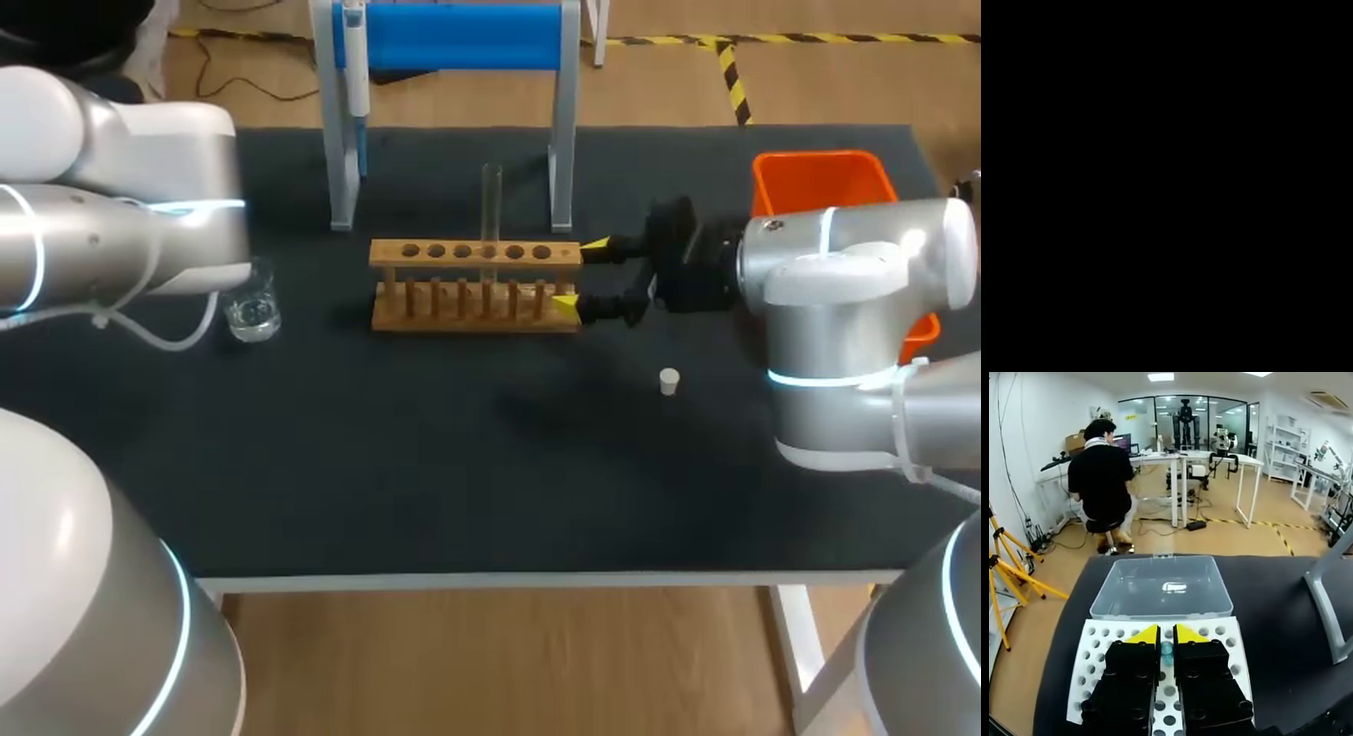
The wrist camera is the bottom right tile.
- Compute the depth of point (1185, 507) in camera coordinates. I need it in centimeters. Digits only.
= 170.7
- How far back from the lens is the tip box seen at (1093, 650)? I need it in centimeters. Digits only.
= 10.7
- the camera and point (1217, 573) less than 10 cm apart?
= no
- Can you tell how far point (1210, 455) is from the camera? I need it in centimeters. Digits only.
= 125.6
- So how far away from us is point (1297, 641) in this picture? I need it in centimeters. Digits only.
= 15.6
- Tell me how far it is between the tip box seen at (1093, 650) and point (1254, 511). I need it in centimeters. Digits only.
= 240.1
